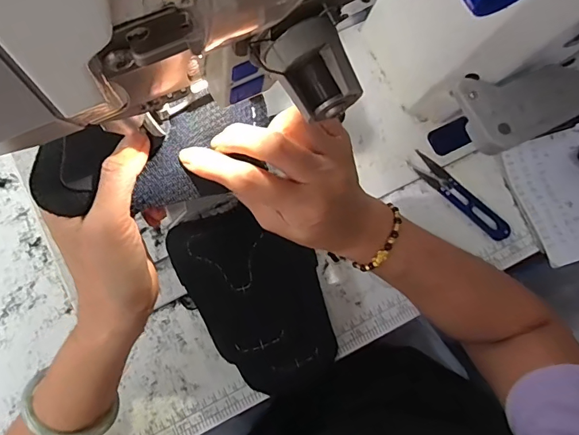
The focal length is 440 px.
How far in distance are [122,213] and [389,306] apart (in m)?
0.28

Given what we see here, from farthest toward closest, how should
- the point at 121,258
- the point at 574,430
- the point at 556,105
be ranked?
the point at 556,105 > the point at 574,430 > the point at 121,258

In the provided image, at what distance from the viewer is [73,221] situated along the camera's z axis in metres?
0.23

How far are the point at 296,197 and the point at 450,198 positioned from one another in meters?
0.27

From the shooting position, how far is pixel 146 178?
0.25m

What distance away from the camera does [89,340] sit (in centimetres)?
24.3

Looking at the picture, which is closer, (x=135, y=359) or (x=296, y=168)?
(x=296, y=168)

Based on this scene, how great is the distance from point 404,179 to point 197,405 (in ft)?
0.96

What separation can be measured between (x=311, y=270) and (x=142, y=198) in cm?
18.5

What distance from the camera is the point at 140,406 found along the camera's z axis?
37.9 cm

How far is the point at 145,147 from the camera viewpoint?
0.24 metres

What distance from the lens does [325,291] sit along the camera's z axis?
0.42 metres

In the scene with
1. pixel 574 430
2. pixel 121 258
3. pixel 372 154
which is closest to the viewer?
pixel 121 258

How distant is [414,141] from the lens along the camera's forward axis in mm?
465

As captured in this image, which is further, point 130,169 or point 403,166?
point 403,166

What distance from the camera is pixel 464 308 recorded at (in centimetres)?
34.9

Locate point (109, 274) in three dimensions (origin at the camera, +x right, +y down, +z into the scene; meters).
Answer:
(-0.096, 0.031, 0.227)

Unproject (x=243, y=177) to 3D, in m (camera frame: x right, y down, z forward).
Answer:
(-0.024, -0.021, 0.227)

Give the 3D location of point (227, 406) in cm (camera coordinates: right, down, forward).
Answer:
(-5.6, 16.7, 38.6)

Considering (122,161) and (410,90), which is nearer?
(122,161)

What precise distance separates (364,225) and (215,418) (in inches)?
8.83

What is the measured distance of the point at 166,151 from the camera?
0.25m

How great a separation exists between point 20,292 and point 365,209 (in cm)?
33.0
